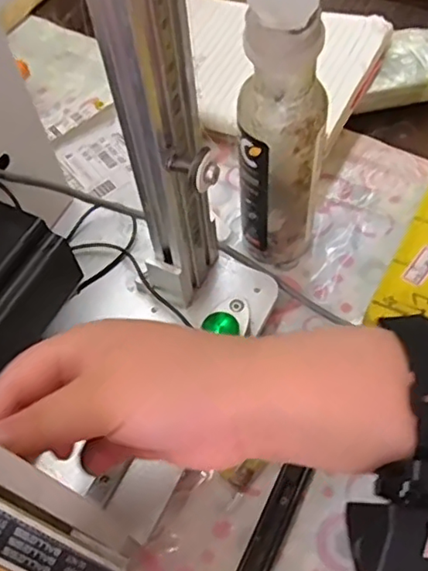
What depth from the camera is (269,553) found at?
12.83 inches

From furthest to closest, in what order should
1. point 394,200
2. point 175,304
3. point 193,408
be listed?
point 394,200 → point 175,304 → point 193,408

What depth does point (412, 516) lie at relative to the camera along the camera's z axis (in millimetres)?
216

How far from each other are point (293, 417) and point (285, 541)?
0.464ft

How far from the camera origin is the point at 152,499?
0.967 feet

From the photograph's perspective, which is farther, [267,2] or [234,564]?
[234,564]

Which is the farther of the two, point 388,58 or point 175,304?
point 388,58

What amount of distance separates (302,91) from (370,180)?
0.559 ft

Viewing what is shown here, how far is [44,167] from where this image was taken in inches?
15.99

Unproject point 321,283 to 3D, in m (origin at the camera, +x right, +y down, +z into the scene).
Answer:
(0.080, 0.000, 0.428)

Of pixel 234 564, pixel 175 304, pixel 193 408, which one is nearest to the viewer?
pixel 193 408

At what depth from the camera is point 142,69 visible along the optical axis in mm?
247

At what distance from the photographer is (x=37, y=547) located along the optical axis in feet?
0.555

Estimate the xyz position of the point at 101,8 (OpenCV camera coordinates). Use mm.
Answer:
(-42, -101, 231)

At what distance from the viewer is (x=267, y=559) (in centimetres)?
32.4

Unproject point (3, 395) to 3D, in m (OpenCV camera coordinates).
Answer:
(-0.083, 0.044, 0.228)

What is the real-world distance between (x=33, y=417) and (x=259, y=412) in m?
0.086

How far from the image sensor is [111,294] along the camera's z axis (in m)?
0.407

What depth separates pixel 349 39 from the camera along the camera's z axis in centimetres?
50.4

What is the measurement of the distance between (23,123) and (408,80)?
0.982ft

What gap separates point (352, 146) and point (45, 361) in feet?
1.144

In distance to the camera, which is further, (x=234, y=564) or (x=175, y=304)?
(x=175, y=304)

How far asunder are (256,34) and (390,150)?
0.227m
